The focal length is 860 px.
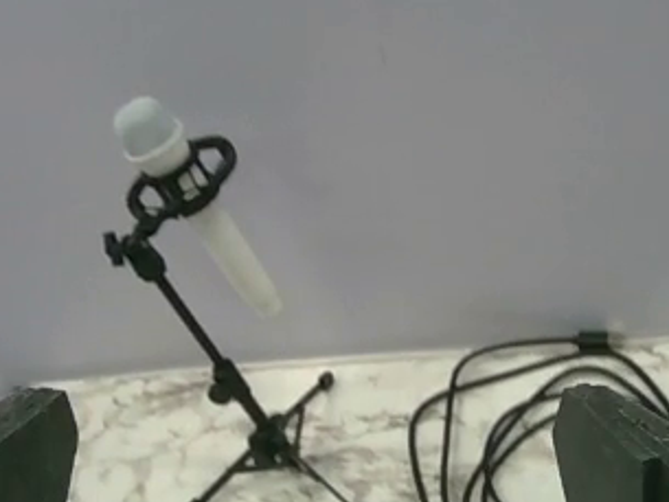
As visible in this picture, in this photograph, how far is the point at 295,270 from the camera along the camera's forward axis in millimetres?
848

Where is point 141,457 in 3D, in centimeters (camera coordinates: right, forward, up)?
(-20.8, 92.2, -22.2)

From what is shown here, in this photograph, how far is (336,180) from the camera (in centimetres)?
75.5

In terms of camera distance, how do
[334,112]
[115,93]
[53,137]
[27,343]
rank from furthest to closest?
[27,343], [53,137], [115,93], [334,112]

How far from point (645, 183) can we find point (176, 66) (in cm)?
38.9

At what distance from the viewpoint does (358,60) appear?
0.666 m

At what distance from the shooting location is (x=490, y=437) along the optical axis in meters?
0.760

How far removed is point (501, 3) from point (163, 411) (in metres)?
0.591

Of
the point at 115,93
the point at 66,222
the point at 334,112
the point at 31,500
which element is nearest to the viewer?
the point at 31,500

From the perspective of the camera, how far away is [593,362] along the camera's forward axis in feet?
2.561

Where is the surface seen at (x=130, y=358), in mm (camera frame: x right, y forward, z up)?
(-244, 1032, -129)

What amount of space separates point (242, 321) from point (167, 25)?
1.142ft

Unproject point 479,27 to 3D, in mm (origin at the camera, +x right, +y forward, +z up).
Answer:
(104, 622, 159)

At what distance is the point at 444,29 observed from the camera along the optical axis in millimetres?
631

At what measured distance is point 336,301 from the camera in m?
0.864

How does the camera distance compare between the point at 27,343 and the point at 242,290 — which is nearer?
the point at 242,290

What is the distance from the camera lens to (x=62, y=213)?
2.885 ft

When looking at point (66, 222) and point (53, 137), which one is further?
point (66, 222)

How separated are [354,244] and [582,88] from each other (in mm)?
261

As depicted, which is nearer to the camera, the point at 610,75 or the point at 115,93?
the point at 610,75

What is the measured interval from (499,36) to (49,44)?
1.231 ft

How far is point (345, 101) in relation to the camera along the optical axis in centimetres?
69.6

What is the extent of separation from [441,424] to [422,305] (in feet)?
0.383
